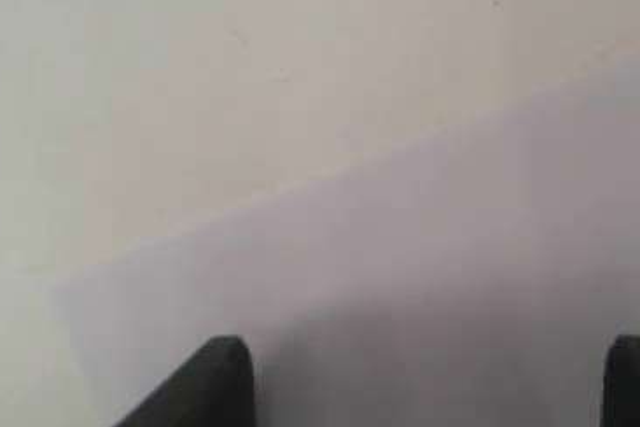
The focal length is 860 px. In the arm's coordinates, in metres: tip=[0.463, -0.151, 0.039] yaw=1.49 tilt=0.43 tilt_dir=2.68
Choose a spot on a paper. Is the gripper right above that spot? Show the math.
Paper: at (560, 244)
Where the gripper would land: (414, 381)
Error right in the image: about 0.022 m
Error up in the image: about 0.021 m
Image right, in the arm's axes = (cos(yaw), sin(yaw)) = (cos(1.49), sin(1.49)) = (0.081, 0.997)
Image up, in the arm's axes = (-sin(yaw), cos(yaw)) = (-0.997, 0.081)
Move = error right * image right + error up * image up = 0.022 * (0.081, 0.997) + 0.021 * (-0.997, 0.081) = (-0.019, 0.024) m
Target = tip + move = (0.463, -0.151) + (-0.019, 0.024) = (0.444, -0.127) m
Length of the move = sqrt((-0.019)^2 + 0.024^2) = 0.031 m
Lined up (within 0.02 m)? 0.031 >= 0.02, so no
